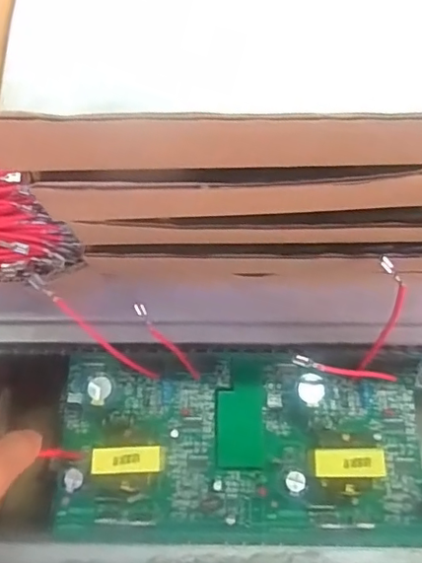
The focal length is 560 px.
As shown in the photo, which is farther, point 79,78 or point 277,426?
point 277,426

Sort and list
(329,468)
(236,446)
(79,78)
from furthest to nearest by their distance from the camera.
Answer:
(236,446) > (329,468) > (79,78)

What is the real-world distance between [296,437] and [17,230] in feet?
0.633

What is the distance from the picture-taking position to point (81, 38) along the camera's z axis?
0.203 meters

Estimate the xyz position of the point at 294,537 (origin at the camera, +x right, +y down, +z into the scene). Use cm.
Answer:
(4.3, 13.2, 30.3)

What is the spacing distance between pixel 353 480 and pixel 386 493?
0.120ft

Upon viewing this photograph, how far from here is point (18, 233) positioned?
0.310 metres

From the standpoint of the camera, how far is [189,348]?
0.335m

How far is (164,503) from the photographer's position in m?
0.309

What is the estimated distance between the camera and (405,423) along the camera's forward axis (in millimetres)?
317

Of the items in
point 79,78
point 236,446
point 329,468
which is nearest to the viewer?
point 79,78

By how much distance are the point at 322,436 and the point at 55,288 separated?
0.167 m

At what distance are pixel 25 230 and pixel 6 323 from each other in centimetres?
5.9

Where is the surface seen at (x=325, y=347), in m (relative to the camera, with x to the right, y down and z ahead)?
(0.067, 0.038, 0.330)

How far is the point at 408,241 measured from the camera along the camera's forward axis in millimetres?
263

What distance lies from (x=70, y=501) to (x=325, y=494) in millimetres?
137

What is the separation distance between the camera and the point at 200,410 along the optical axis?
323mm

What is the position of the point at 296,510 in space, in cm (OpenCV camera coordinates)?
(4.5, 11.9, 30.6)

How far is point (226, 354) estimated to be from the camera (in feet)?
1.092

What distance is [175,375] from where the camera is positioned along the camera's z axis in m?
0.328

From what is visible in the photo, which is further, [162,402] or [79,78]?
[162,402]

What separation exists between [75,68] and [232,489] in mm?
227

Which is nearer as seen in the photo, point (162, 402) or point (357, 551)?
point (357, 551)
